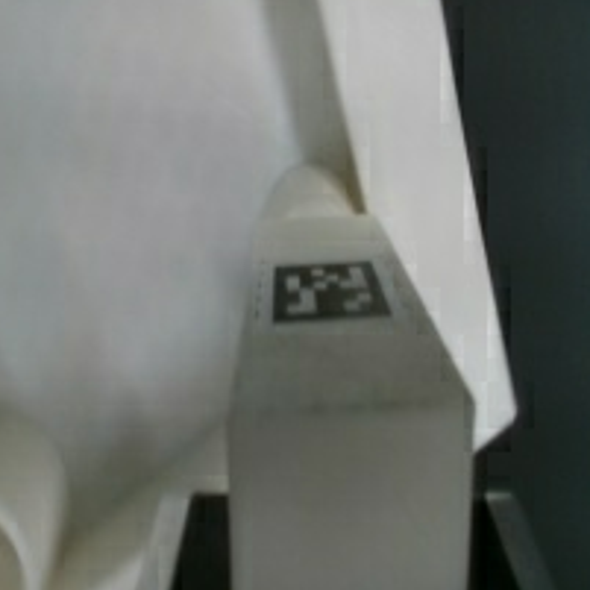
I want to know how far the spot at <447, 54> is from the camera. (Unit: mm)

About 115 millimeters.

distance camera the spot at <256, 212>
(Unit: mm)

Roughly 150 millimeters.

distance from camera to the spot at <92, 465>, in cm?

Roughly 16.9 centimeters from the viewpoint.

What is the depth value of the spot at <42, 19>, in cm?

Close to 13.8 centimeters.

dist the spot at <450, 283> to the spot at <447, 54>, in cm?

approx 3.5 centimeters

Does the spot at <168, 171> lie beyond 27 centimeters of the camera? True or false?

false

